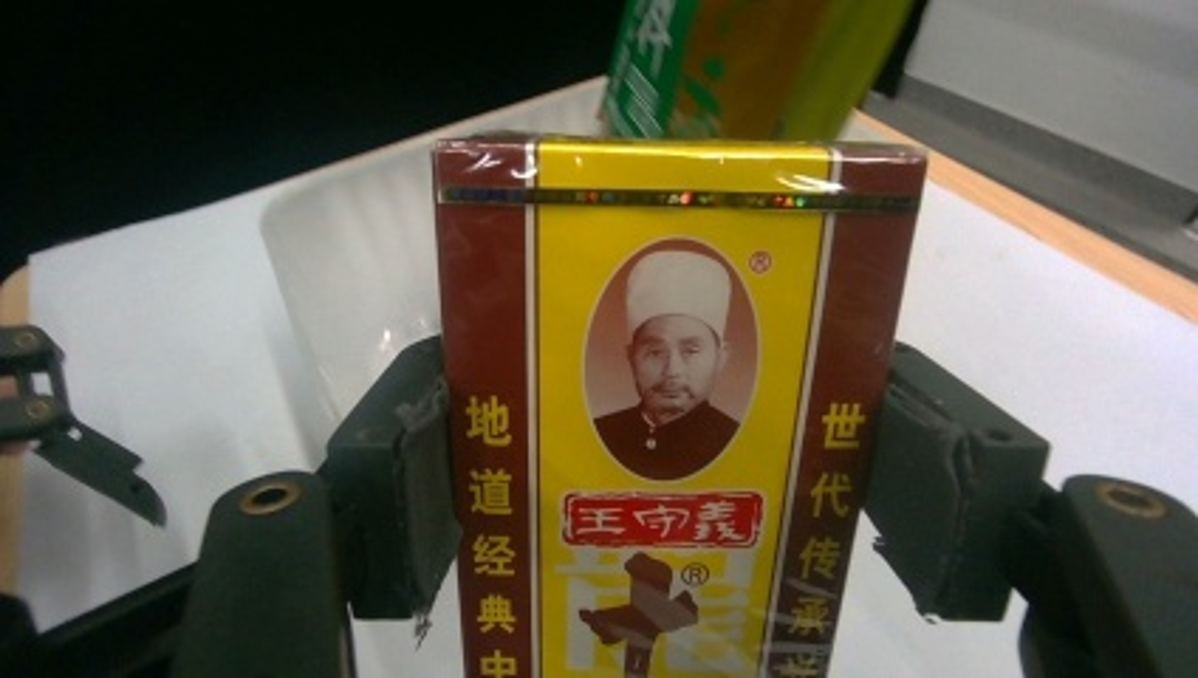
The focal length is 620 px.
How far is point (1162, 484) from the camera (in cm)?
24.2
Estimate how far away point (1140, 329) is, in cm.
29.7
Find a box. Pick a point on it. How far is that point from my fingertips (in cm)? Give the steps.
Where the fingertips would meet: at (646, 374), depth ≈ 11.2 cm
Box: at (671, 272), depth ≈ 7.7 cm
Ahead = object depth - fingertip depth = 7.7 - 11.2 = -3.5 cm
Right of the fingertips ≈ 0.0 cm
Down from the fingertips ≈ -1.5 cm
Total distance = √(ahead² + right² + down²) = √((-3.5)² + 0.0² + (-1.5)²) = 3.8 cm
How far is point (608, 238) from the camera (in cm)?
7.5
